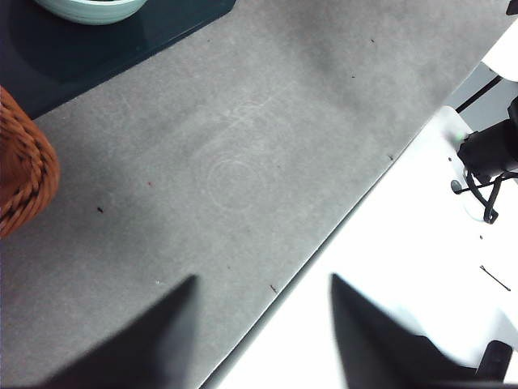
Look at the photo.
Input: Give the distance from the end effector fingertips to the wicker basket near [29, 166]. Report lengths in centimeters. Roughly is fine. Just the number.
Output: 18
